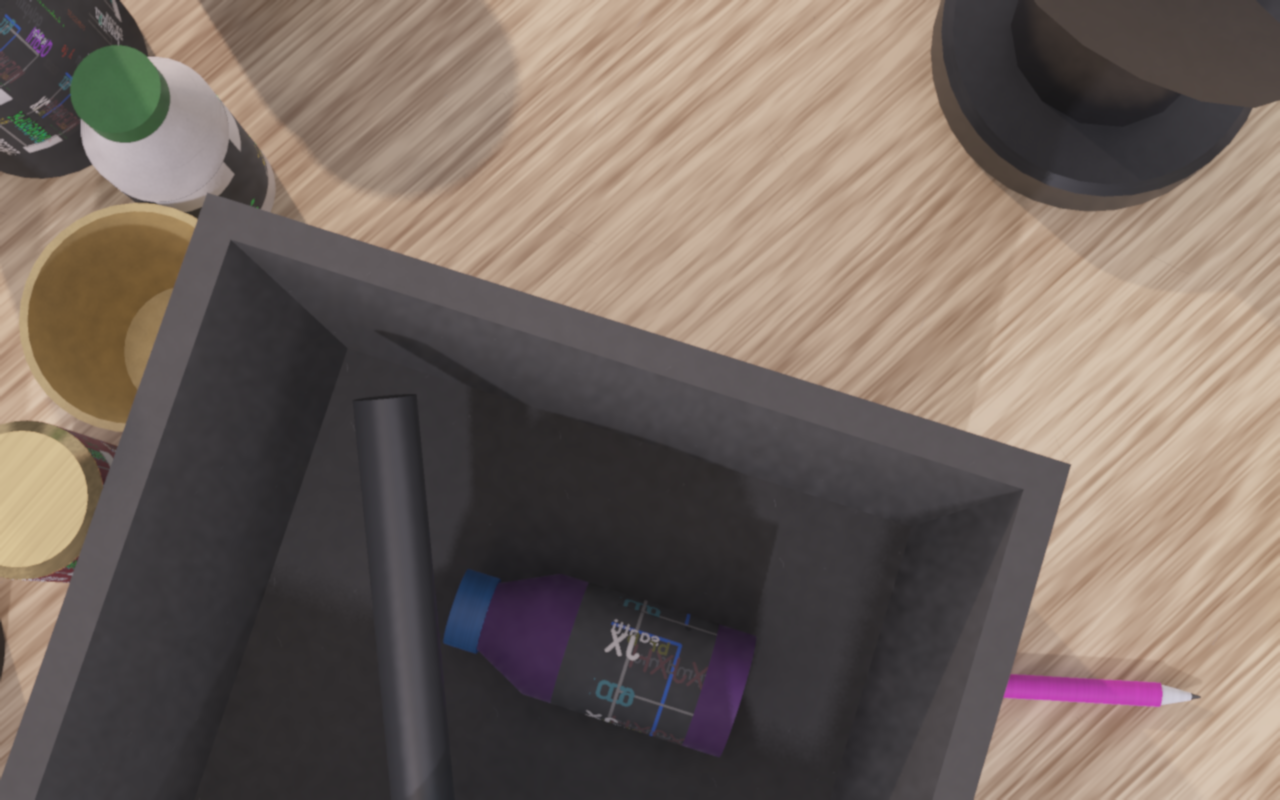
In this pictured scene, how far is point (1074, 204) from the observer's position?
29.39 inches

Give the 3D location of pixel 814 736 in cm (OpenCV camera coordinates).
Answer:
(6.9, 13.3, 73.2)

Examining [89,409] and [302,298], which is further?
[89,409]

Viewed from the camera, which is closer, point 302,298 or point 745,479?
point 302,298

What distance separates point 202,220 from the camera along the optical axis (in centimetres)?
53.5

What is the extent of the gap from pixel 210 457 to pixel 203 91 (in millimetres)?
145

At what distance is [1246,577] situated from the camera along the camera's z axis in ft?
2.44

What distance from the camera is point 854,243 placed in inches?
29.85

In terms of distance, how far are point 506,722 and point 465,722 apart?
16 millimetres

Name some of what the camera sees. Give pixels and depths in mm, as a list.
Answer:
- bottle [607,655]: 688 mm

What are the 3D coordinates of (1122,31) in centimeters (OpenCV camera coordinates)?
(15.4, -11.7, 59.1)

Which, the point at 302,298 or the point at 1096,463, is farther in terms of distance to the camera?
the point at 1096,463

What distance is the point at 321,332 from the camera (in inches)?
27.25

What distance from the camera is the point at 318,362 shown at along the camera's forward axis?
2.308 ft

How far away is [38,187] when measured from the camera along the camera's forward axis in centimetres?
76.1

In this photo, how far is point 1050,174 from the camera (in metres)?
0.73

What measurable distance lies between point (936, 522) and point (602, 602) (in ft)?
0.42

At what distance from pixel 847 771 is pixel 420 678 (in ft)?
0.58
